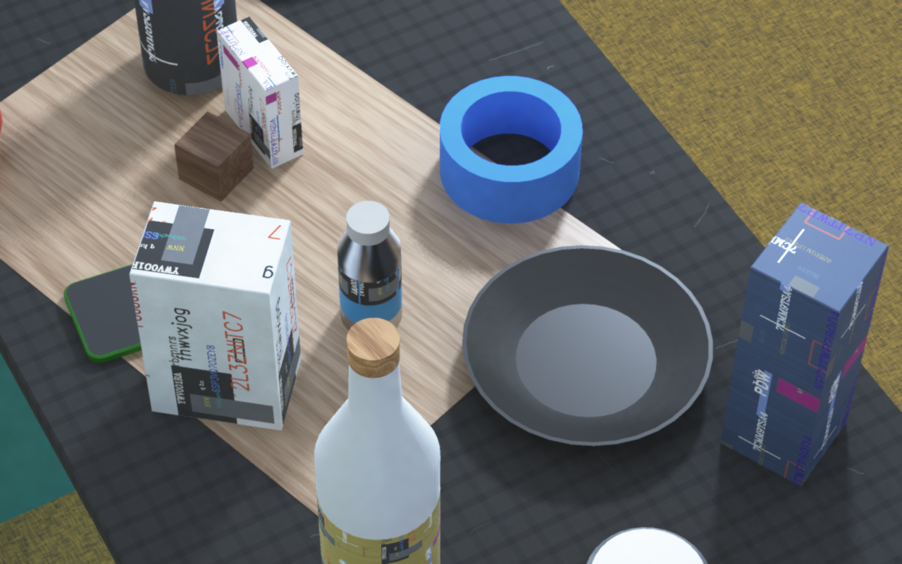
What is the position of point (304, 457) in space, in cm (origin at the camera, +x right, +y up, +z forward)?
(-10.3, -12.3, 161.8)

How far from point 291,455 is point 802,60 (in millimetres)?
1675

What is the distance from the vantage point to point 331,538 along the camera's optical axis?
1425mm

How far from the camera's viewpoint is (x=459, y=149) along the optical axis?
5.689 feet

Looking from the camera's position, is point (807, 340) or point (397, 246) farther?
point (397, 246)

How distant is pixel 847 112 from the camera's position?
3072 millimetres

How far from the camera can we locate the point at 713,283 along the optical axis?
1718 mm

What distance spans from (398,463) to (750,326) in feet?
0.93

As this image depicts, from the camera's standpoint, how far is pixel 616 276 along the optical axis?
5.581 ft

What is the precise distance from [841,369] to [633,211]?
277 mm

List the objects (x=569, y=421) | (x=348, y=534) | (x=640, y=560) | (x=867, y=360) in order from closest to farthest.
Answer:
(x=348, y=534)
(x=640, y=560)
(x=569, y=421)
(x=867, y=360)

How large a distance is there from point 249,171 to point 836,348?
1.678ft

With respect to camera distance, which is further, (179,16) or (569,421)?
(179,16)

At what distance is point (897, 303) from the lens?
9.425 ft

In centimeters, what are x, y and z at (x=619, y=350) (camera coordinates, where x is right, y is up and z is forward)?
(12.1, -5.0, 167.3)

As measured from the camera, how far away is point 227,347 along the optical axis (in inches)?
61.59

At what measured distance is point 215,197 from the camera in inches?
69.45
